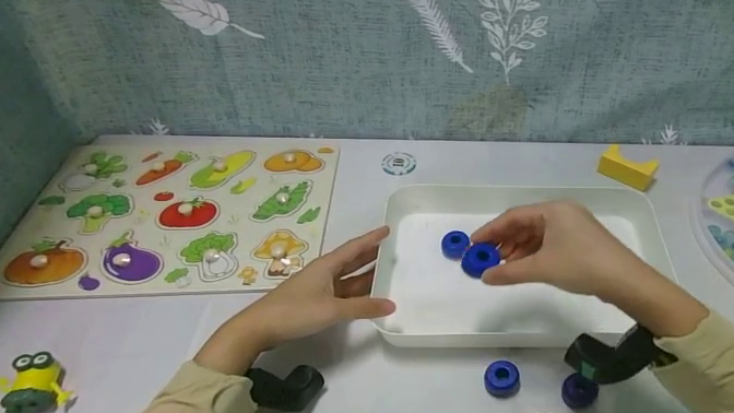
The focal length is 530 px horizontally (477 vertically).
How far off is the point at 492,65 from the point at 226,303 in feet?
1.26

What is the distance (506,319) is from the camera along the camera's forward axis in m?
0.46

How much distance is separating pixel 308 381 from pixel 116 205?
1.045 ft

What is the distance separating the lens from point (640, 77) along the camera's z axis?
0.56 meters

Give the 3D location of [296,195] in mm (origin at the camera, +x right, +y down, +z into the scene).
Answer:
(-72, -13, 604)

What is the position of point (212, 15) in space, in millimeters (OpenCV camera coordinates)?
(-154, -221, 601)

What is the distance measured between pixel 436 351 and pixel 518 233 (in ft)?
0.48

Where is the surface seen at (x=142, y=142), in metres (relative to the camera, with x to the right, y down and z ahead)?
(-0.253, -0.084, 0.696)

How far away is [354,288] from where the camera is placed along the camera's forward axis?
48.4 centimetres

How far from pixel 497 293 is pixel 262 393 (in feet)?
0.71

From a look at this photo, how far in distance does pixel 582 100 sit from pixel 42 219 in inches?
23.21

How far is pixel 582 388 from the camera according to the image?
0.40m

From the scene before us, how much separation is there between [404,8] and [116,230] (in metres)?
0.38

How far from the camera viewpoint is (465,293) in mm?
490

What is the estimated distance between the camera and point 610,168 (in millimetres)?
565

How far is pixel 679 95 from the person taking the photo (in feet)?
1.85

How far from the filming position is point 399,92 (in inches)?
24.73

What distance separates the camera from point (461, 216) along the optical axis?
22.08 inches
